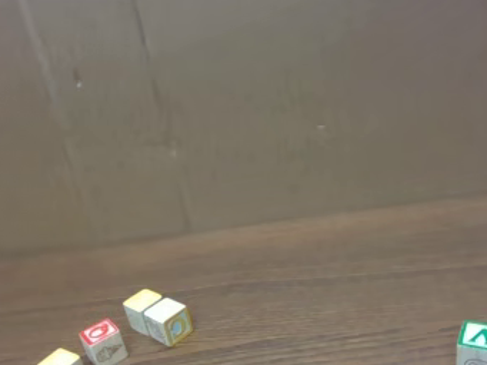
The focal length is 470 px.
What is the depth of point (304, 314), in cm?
43.2
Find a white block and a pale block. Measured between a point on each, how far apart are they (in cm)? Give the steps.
White block: at (146, 297), depth: about 45.9 cm
Pale block: at (102, 340), depth: about 41.0 cm
Difference across the image: about 4.5 cm
Depth difference = 45.9 - 41.0 = 4.9 cm
Total distance = sqrt(difference across the image^2 + depth difference^2) = sqrt(4.5^2 + 4.9^2) = 6.7 cm
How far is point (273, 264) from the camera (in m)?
0.530
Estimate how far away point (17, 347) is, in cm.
48.3
